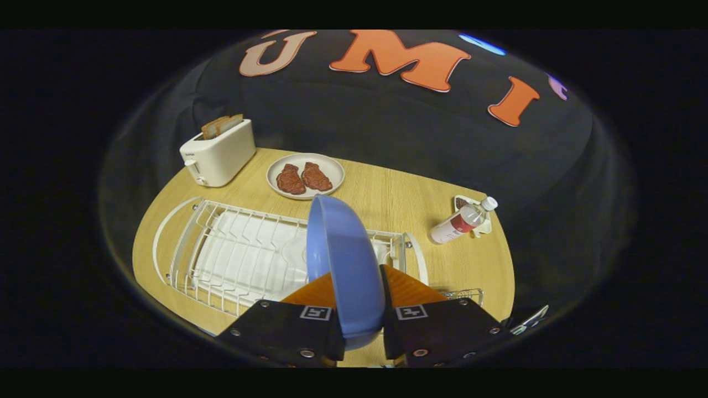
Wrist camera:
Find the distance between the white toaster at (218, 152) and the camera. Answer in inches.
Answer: Around 11 inches.
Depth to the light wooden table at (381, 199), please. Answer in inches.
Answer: The depth is 18 inches.
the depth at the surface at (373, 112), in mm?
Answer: 415 millimetres.
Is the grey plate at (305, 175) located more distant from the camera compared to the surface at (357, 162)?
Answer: no
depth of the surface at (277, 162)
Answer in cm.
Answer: Maybe 41 centimetres.
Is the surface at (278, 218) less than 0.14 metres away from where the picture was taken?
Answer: no
